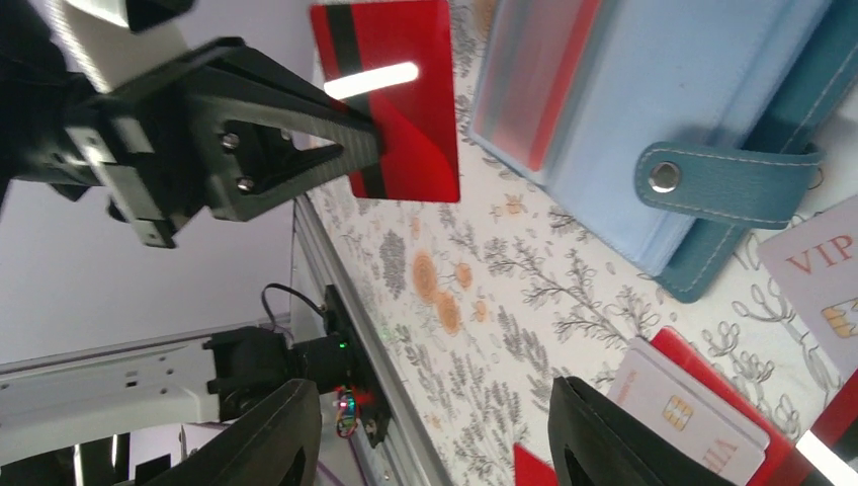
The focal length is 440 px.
Going straight to the red credit card at (385,35) from the pale VIP card at (808,258), does the wrist move toward the image's right or left side?
Left

Suppose the lens faces south horizontally: is the pale VIP card at (808,258) more to the east or west of the image centre?
West

Where should a highlight box go to cover the card holder at (740,187), left or right?
Right

Suppose a camera move to centre the card holder at (740,187) is too small. Which side of centre will the card holder at (740,187) still be on, right or left?
Right

